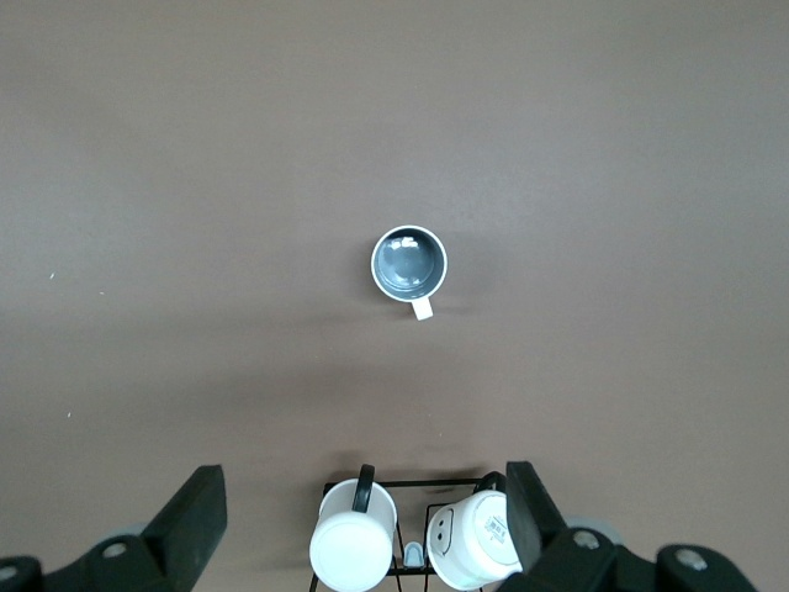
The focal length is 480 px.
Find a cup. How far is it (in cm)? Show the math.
Position in the image: (358, 517)
Edge pixels: (317, 523), (392, 533)
Apparent size = sqrt((392 - 317)^2 + (533 - 523)^2) = 76 px
Actual size ≈ 7.9 cm
Depth = focal length * actual size / apparent size = 480 * 7.9 / 76 = 49.9 cm
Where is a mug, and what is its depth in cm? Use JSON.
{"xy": [472, 554], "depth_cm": 48.1}
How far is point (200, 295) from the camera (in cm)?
61.3
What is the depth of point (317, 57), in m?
0.58
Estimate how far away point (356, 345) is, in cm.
62.1
